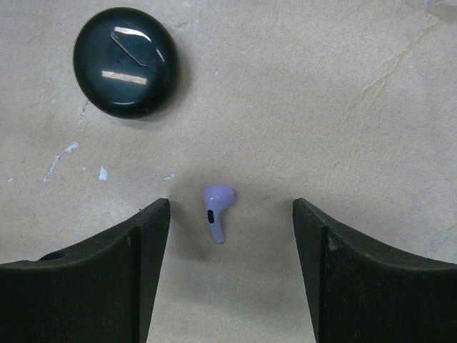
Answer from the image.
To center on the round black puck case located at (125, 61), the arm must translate left.
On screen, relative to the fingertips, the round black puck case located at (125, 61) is higher.
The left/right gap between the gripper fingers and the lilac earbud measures 8 mm to the left.
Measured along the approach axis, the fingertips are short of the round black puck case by 34 mm.
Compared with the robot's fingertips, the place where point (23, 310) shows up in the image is lower.
